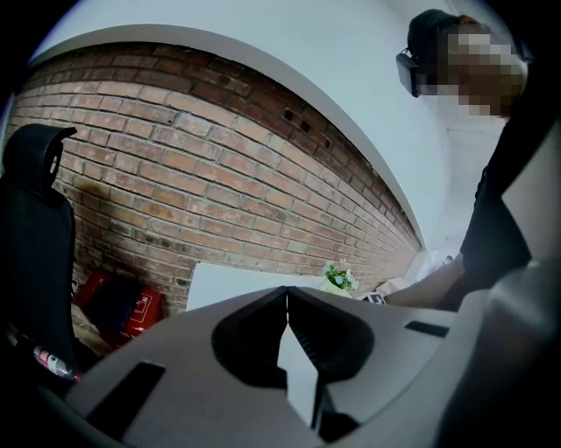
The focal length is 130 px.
Which has the larger distance to the camera, point (330,266) or point (186,252)?
Point (330,266)
Determine whether point (223,232) is positioned farther from the camera than point (191,128).
Yes
How much is the distance from point (236,234) to point (223,232)?
50mm
How far is point (360,109) from me, looking through this camera?
323mm
Compute the depth of point (236,234) in camera coordinates.
485mm
Tell me how far into the scene point (342,124) sits, measured from the camera.
385mm
